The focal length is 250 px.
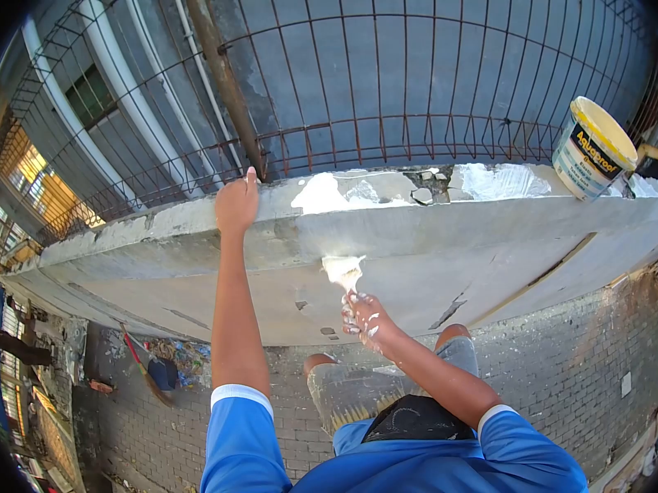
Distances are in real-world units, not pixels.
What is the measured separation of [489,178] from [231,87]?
0.69m

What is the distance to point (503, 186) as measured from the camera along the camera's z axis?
0.41m

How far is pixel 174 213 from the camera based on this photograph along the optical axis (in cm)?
51.0

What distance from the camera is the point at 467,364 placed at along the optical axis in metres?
0.54

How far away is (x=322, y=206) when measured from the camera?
1.572 ft

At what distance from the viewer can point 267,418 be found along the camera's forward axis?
0.24m

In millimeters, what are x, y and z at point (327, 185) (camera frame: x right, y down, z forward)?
(-3, -118, 478)

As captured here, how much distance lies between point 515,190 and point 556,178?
0.521 ft

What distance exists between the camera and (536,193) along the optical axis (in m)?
0.39

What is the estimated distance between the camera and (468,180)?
0.43 metres

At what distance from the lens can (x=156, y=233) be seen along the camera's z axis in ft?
1.61

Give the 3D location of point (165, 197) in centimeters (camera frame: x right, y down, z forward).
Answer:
(-65.1, -19.3, 84.4)

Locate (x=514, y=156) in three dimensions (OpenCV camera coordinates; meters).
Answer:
(0.660, -0.323, 0.685)

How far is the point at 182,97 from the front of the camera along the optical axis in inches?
35.82
